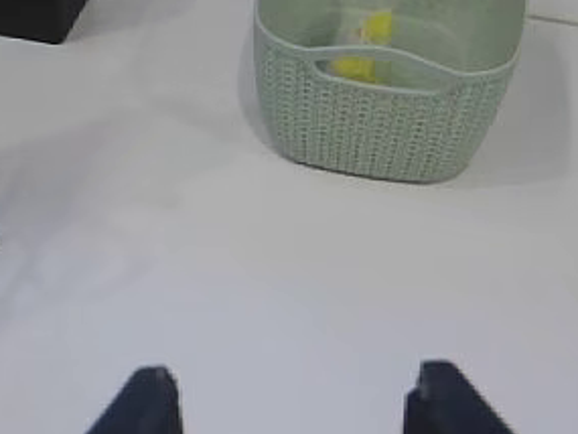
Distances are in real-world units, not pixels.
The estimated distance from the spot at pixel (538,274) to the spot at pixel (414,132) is 103 millimeters.
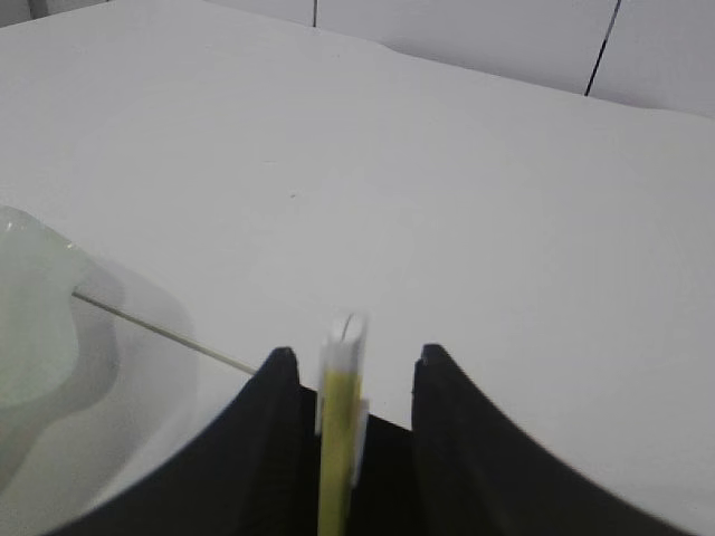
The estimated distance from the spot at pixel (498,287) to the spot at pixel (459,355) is 73 millimeters.
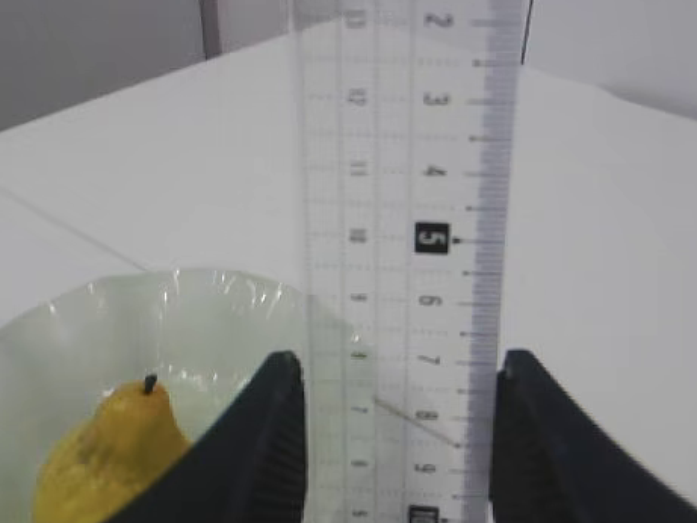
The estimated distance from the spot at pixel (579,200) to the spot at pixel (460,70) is 597 millimeters.
